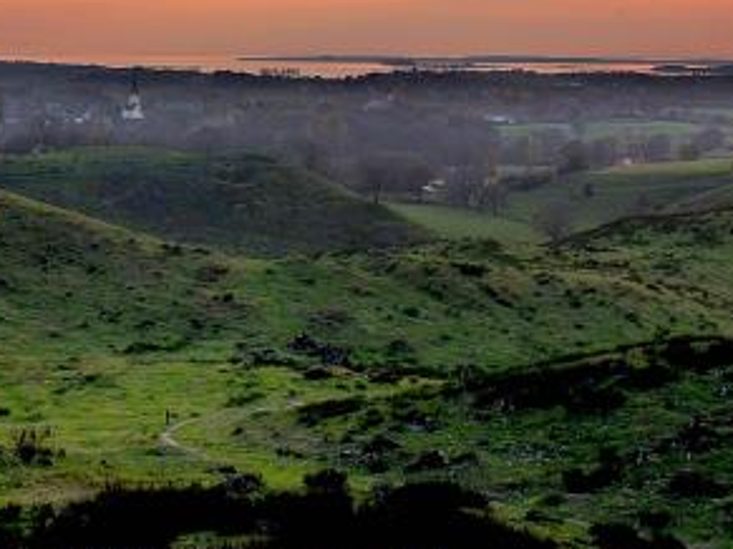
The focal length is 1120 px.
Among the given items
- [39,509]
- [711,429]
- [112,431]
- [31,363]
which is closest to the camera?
[39,509]

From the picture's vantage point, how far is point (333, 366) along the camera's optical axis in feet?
194

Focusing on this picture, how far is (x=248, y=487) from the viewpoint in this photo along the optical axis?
3053 centimetres

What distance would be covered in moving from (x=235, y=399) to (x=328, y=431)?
9.74 metres

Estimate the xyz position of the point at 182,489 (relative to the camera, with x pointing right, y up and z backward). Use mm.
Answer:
(-4693, -5489, -28463)

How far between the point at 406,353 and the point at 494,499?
112ft

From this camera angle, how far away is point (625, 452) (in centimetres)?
3245

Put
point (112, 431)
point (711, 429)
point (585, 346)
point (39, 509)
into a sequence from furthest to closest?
point (585, 346) > point (112, 431) > point (711, 429) > point (39, 509)

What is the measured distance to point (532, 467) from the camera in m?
32.9

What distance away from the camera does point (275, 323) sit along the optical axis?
69035 mm

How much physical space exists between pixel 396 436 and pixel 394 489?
313 inches

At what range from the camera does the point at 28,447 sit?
35.1 m

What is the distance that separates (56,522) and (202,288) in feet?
169

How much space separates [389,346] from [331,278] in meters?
14.2

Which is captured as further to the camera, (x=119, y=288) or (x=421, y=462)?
(x=119, y=288)

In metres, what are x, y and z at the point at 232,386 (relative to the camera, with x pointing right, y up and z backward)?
(-6.16, -5.16, -51.46)

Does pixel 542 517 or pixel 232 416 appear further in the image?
pixel 232 416

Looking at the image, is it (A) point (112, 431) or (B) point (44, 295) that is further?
(B) point (44, 295)

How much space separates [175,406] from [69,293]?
28304 mm

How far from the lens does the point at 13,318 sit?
66.4m

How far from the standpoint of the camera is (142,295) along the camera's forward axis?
240 ft

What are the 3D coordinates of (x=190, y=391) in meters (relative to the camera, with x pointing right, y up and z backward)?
(-7.98, -5.30, -50.43)

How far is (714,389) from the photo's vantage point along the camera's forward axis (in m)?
35.8
